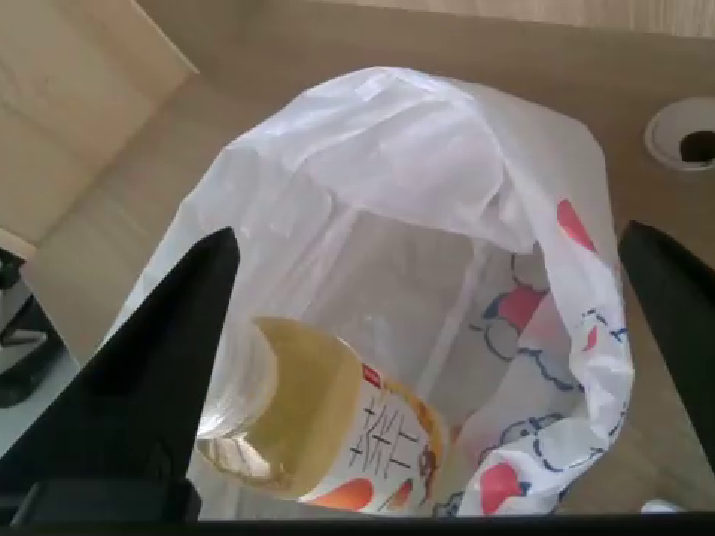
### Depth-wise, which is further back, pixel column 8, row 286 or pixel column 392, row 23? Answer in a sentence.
Between pixel column 8, row 286 and pixel column 392, row 23, the greater distance from the camera belongs to pixel column 8, row 286.

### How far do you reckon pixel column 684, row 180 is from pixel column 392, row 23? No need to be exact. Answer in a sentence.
The vector from pixel column 684, row 180 to pixel column 392, row 23 has a length of 34 centimeters.

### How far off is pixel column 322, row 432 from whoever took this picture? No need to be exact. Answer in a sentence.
The distance from the camera to pixel column 322, row 432 is 18 centimeters.

